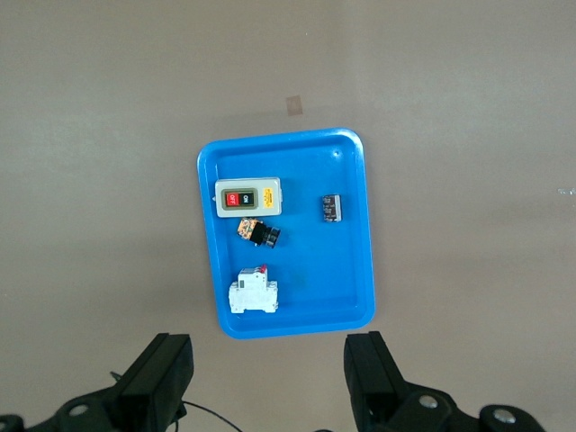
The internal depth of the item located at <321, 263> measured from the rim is 0.030 m.
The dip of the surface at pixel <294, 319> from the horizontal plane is 53°.
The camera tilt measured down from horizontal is 83°.
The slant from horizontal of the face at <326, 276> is 1°.
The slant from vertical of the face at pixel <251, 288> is 89°.
